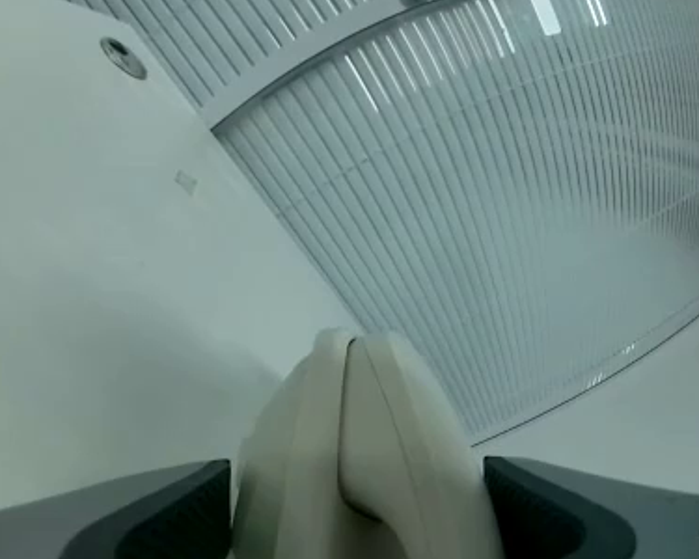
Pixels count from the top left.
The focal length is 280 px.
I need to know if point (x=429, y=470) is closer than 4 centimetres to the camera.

no

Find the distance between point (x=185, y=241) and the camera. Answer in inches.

Its depth is about 8.0 inches.

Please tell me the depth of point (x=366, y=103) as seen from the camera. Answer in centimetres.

38.0 centimetres, roughly.

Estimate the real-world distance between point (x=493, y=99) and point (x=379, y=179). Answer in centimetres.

That's roughly 22.0 centimetres.

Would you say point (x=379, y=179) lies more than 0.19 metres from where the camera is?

yes

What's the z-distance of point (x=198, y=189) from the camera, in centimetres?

I'd say 25.9 centimetres.

